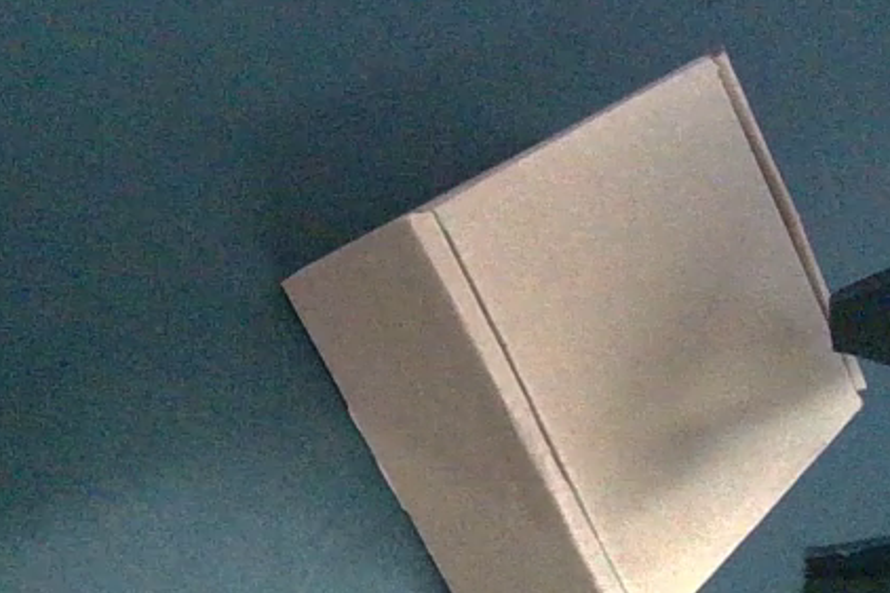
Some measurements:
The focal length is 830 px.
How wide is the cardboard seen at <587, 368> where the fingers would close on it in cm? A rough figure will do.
~12 cm.
